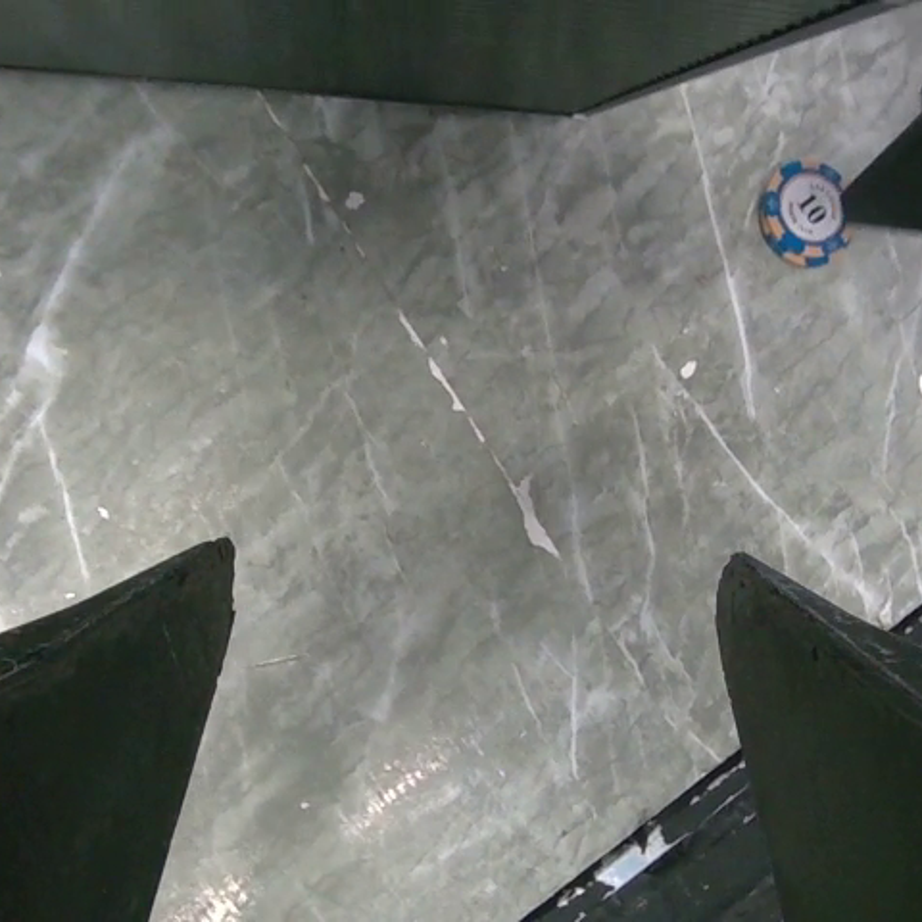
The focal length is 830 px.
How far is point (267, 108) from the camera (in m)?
0.303
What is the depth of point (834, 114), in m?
0.347
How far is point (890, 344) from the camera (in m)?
0.344
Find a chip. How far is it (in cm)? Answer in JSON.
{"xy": [800, 202], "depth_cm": 33.0}
